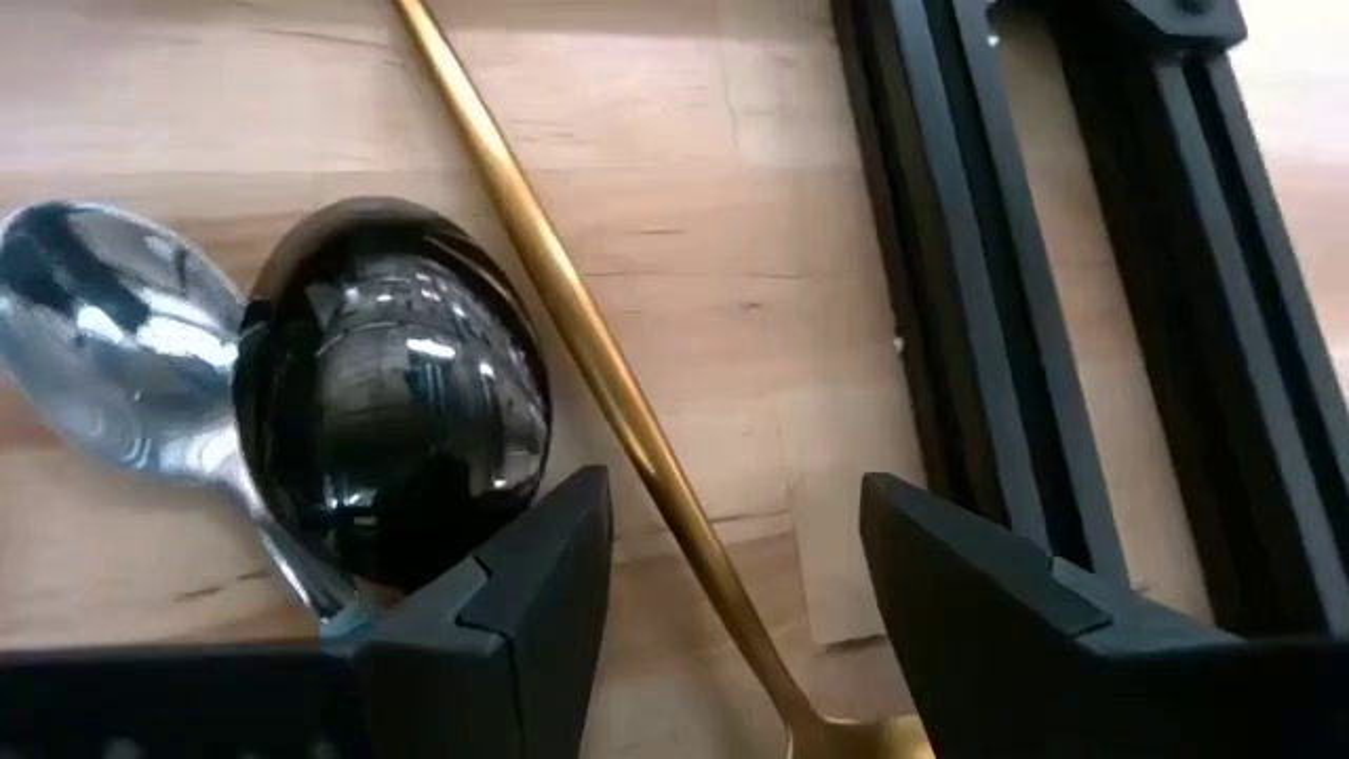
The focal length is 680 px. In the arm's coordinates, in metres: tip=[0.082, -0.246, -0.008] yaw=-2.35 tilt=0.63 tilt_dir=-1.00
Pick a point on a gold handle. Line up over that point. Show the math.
Gold handle: pixel (612, 412)
Going straight down, the gripper lands at: (748, 496)
Error right in the picture ≈ -0.023 m
Error up in the picture ≈ 0.012 m
Picture right, in the arm's axes = (cos(yaw), sin(yaw)) = (cos(-2.35), sin(-2.35)) = (-0.703, -0.711)
Picture up, in the arm's axes = (-sin(yaw), cos(yaw)) = (0.711, -0.703)
Move = error right · picture right + error up · picture up = -0.023 · (-0.703, -0.711) + 0.012 · (0.711, -0.703) = (0.025, 0.008) m
New position = tip + move = (0.082, -0.246) + (0.025, 0.008) = (0.107, -0.238) m
Length of the move = √(0.025² + 0.008²) = 0.026 m
Lined up already (within 0.02 m)? 0.026 ≥ 0.02, so no
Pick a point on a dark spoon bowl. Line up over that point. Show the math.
Dark spoon bowl: pixel (390, 422)
Going straight down, the gripper lands at: (748, 496)
Error right in the picture ≈ -0.053 m
Error up in the picture ≈ 0.007 m
Picture right, in the arm's axes = (cos(yaw), sin(yaw)) = (cos(-2.35), sin(-2.35)) = (-0.703, -0.711)
Picture up, in the arm's axes = (-sin(yaw), cos(yaw)) = (0.711, -0.703)
Move = error right · picture right + error up · picture up = -0.053 · (-0.703, -0.711) + 0.007 · (0.711, -0.703) = (0.042, 0.033) m
New position = tip + move = (0.082, -0.246) + (0.042, 0.033) = (0.124, -0.213) m
Length of the move = √(0.042² + 0.033²) = 0.053 m
Lined up already (within 0.02 m)? 0.053 ≥ 0.02, so no
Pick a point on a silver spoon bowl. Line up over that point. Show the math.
Silver spoon bowl: pixel (106, 336)
Going straight down, the gripper lands at: (748, 496)
Error right in the picture ≈ -0.093 m
Error up in the picture ≈ 0.018 m
Picture right, in the arm's axes = (cos(yaw), sin(yaw)) = (cos(-2.35), sin(-2.35)) = (-0.703, -0.711)
Picture up, in the arm's axes = (-sin(yaw), cos(yaw)) = (0.711, -0.703)
Move = error right · picture right + error up · picture up = -0.093 · (-0.703, -0.711) + 0.018 · (0.711, -0.703) = (0.078, 0.053) m
New position = tip + move = (0.082, -0.246) + (0.078, 0.053) = (0.160, -0.193) m
Length of the move = √(0.078² + 0.053²) = 0.094 m
Lined up already (within 0.02 m)? 0.094 ≥ 0.02, so no
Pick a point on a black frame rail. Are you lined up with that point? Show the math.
Black frame rail: pixel (1004, 275)
Going straight down, the gripper lands at: (748, 496)
Error right in the picture ≈ 0.043 m
Error up in the picture ≈ 0.037 m
Picture right, in the arm's axes = (cos(yaw), sin(yaw)) = (cos(-2.35), sin(-2.35)) = (-0.703, -0.711)
Picture up, in the arm's axes = (-sin(yaw), cos(yaw)) = (0.711, -0.703)
Move = error right · picture right + error up · picture up = 0.043 · (-0.703, -0.711) + 0.037 · (0.711, -0.703) = (-0.004, -0.057) m
New position = tip + move = (0.082, -0.246) + (-0.004, -0.057) = (0.078, -0.303) m
Length of the move = √((-0.004)² + (-0.057)²) = 0.057 m
Lined up (within 0.02 m)? 0.057 ≥ 0.02, so no
